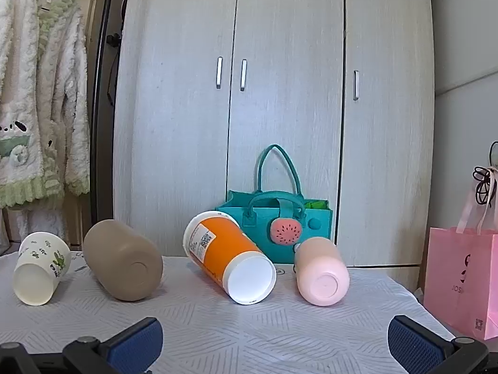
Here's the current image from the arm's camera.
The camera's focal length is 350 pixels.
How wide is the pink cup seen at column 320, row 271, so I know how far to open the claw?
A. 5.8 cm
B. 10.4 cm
A.
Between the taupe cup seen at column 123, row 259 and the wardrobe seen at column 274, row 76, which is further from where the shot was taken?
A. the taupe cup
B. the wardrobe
B.
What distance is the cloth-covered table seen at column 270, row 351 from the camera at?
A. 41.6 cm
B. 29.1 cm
B.
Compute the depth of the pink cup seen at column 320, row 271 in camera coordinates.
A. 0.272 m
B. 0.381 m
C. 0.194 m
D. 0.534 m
B.
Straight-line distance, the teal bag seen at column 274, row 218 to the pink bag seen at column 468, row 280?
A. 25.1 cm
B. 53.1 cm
B.
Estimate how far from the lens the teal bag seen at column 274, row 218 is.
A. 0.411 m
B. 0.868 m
B.
